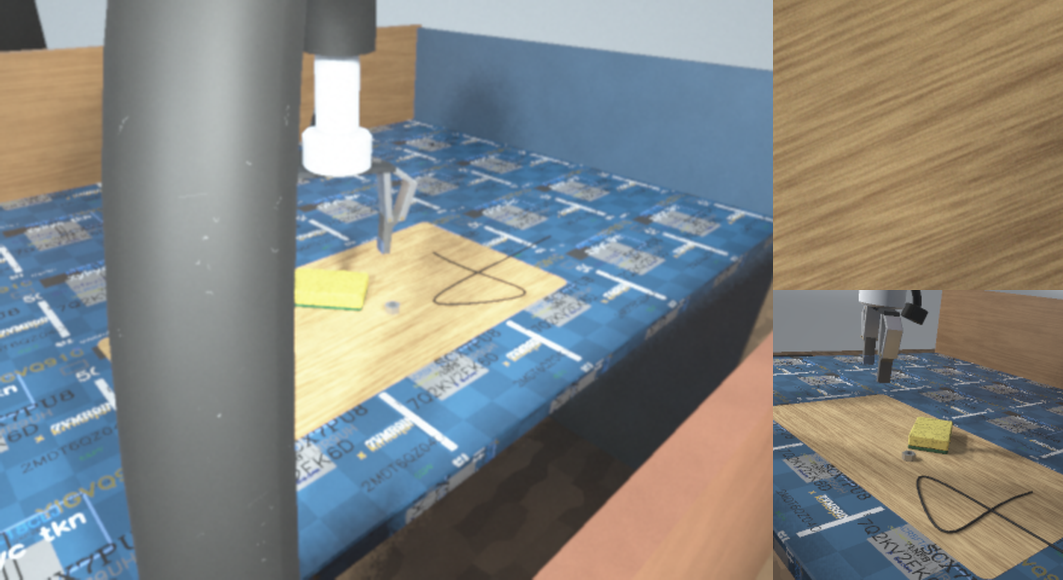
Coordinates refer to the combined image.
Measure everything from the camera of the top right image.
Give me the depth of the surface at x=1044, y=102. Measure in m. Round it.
0.21 m.
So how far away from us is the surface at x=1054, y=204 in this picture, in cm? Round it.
22 cm.
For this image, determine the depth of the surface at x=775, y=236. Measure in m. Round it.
0.21 m.
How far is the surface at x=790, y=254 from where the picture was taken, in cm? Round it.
21 cm.
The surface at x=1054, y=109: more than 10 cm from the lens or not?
Yes.
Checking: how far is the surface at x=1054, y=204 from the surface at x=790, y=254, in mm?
102 mm.
